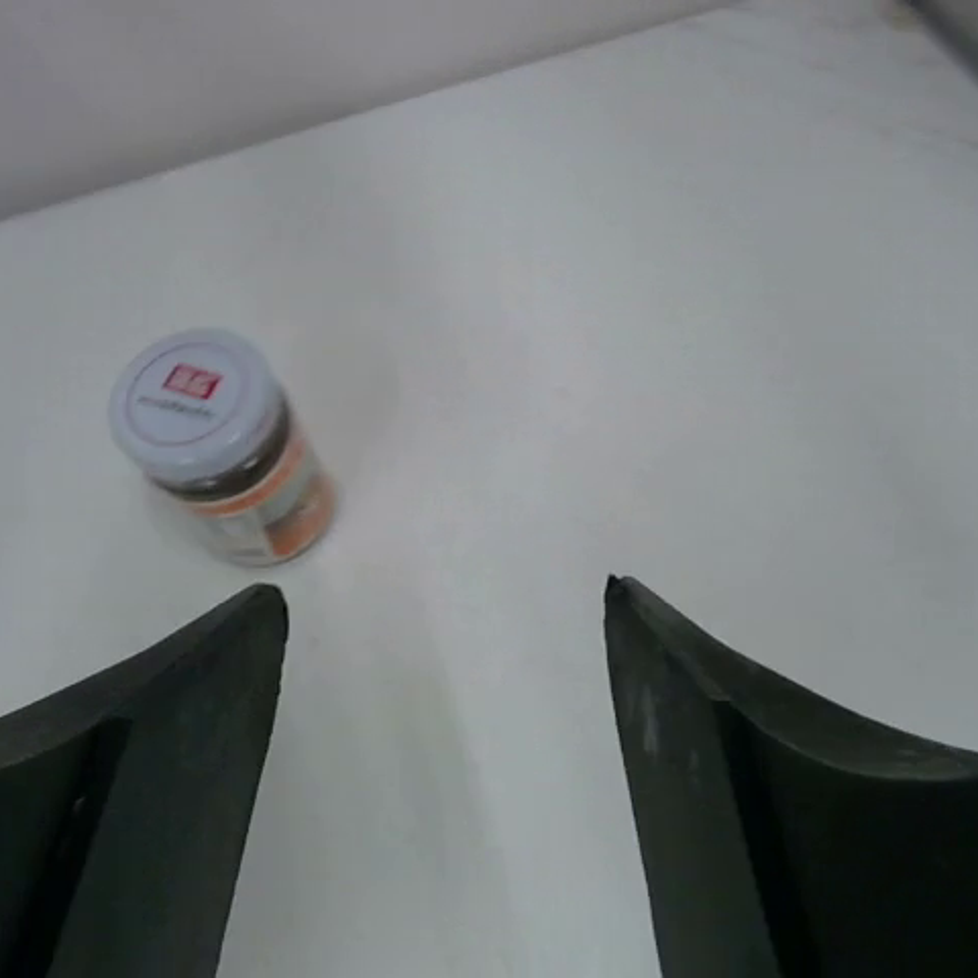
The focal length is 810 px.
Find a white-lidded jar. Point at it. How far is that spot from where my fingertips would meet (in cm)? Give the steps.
Where the fingertips would meet: pixel (444, 599), depth ~ 14.9 cm
White-lidded jar: pixel (204, 418), depth ~ 28.7 cm
Forward = object depth - fingertip depth = 28.7 - 14.9 = 13.8 cm
Right of the fingertips ~ -9.0 cm
Down from the fingertips ~ -4.6 cm
Total distance = sqrt(forward**2 + right**2 + down**2) = sqrt(13.8**2 + (-9.0)**2 + (-4.6)**2) = 17.1 cm
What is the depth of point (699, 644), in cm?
10.7
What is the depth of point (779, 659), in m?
0.32
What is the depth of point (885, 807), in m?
0.05
